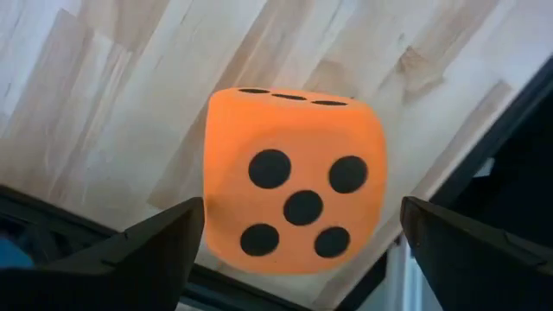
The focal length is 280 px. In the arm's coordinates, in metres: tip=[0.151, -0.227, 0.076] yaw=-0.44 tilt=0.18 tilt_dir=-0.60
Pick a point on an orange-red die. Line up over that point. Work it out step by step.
Orange-red die: at (295, 154)
Where the gripper would land: (301, 199)
Error right in the picture: about -0.003 m
Error up in the picture: about 0.020 m
Picture right, in the arm's axes = (cos(yaw), sin(yaw)) = (cos(-0.44), sin(-0.44)) = (0.905, -0.426)
Picture up, in the arm's axes = (-sin(yaw), cos(yaw)) = (0.426, 0.905)
Move = error right * picture right + error up * picture up = -0.003 * (0.905, -0.426) + 0.020 * (0.426, 0.905) = (0.006, 0.019) m
Target = tip + move = (0.151, -0.227) + (0.006, 0.019) = (0.157, -0.208) m
Distance to move = sqrt(0.006^2 + 0.019^2) = 0.01992 m
Lined up before the move (within 0.02 m)? 0.01992 < 0.02, so yes
